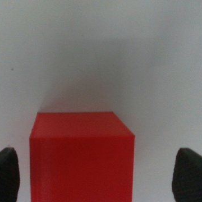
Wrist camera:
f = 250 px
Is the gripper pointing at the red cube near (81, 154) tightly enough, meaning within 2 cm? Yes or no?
yes
